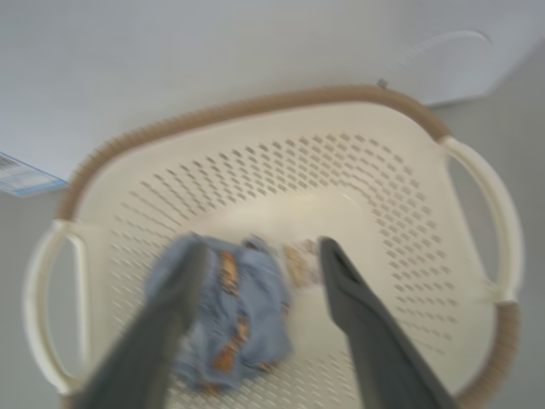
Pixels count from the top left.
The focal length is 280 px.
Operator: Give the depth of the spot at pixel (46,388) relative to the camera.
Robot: 0.275 m
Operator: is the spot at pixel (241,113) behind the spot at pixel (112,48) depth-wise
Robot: Yes
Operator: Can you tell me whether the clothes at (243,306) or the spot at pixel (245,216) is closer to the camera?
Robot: The clothes at (243,306)
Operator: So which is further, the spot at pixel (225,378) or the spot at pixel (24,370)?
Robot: The spot at pixel (24,370)
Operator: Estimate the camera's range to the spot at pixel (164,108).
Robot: 0.222 m
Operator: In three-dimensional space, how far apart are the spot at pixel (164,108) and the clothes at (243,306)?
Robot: 0.177 m
